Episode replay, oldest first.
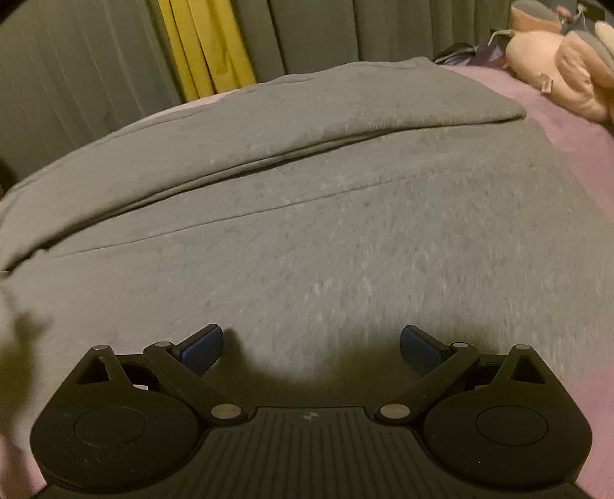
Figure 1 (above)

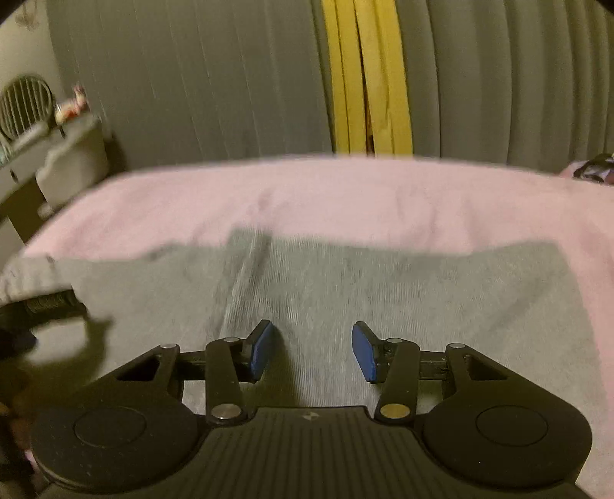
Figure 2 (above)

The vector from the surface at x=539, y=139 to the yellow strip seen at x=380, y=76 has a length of 0.690 m.
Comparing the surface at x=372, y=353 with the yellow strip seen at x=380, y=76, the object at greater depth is the yellow strip seen at x=380, y=76.
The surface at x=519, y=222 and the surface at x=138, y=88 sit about 1.413 m from each other.
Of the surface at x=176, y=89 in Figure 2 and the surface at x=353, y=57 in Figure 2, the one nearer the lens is the surface at x=353, y=57 in Figure 2.
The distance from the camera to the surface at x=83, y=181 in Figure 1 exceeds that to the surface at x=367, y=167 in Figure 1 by 0.041 m.
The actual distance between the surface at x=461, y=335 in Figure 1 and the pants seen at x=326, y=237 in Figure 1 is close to 0.094 m.
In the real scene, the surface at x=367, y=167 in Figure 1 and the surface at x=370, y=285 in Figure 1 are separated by 0.100 m, point to point.
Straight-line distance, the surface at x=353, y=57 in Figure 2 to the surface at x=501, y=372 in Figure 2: 0.964 m.
